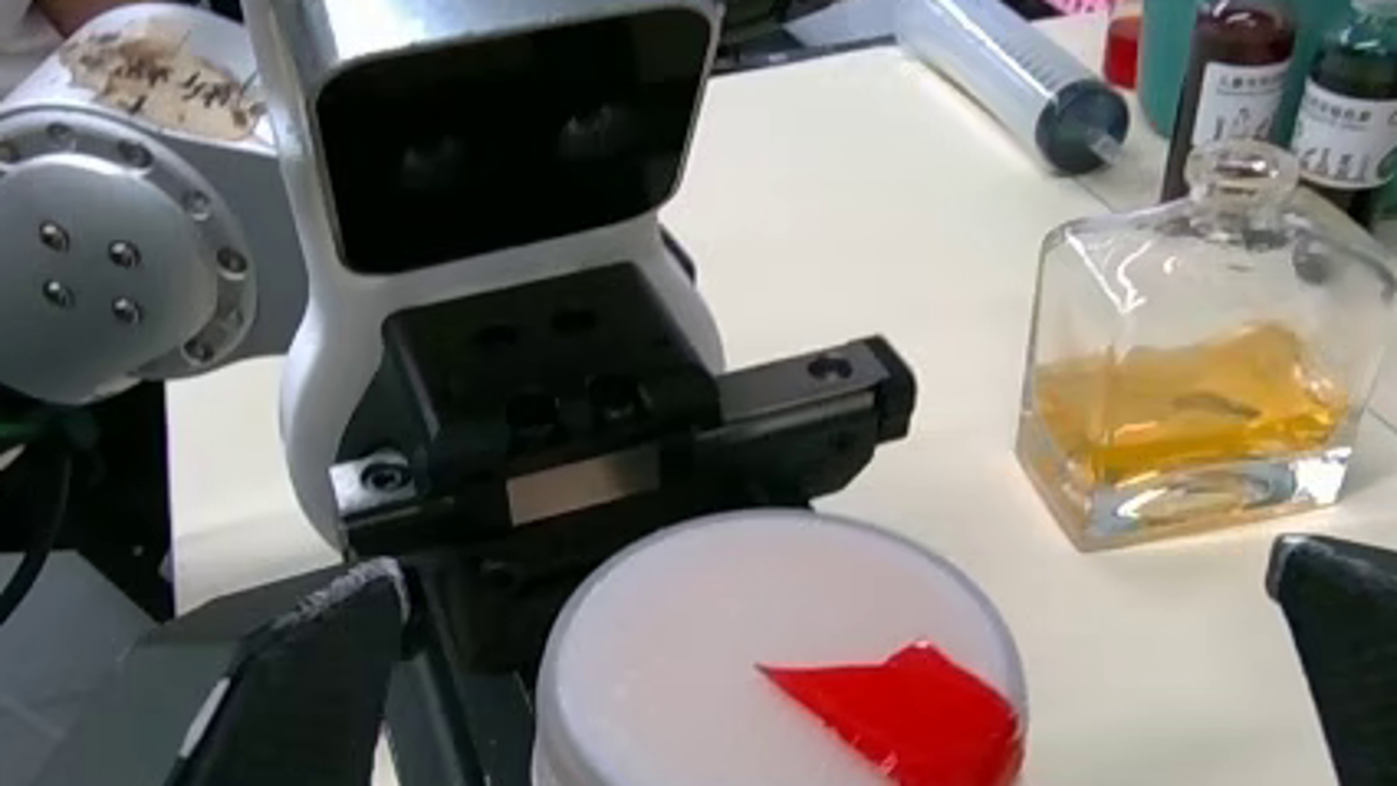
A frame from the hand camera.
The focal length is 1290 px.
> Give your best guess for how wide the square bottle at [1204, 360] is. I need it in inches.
about 4.7 in
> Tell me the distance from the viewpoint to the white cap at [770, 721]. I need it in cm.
about 9.0 cm
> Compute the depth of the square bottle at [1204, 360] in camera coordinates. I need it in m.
about 0.376 m
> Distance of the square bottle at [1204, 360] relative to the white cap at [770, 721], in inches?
about 12.7 in
